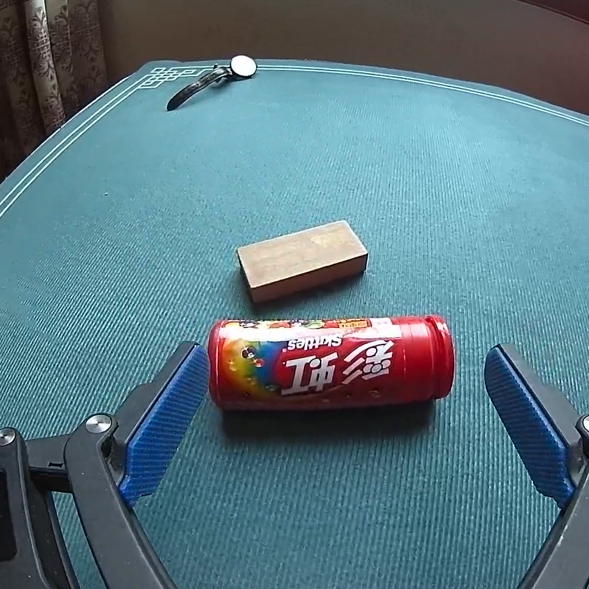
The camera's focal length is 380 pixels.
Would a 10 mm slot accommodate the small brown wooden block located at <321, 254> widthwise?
no

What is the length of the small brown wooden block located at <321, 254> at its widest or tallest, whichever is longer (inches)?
close to 2 in

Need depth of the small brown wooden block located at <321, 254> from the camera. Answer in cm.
About 18 cm from the camera.

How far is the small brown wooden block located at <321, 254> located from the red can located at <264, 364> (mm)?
Straight line: 70 mm.

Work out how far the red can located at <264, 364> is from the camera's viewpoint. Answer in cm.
Approximately 12 cm.

